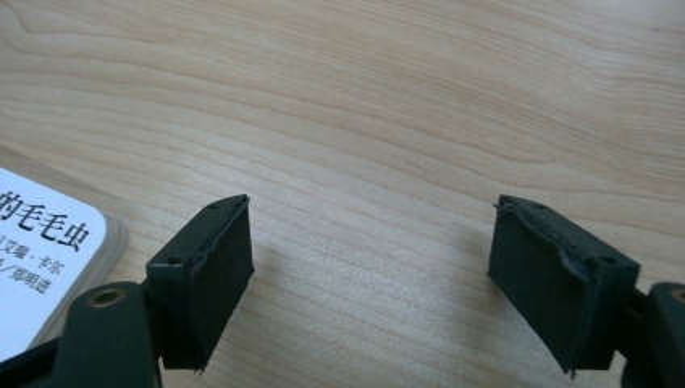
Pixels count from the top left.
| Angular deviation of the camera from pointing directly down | 24 deg |
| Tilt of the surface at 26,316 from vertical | 86 deg |
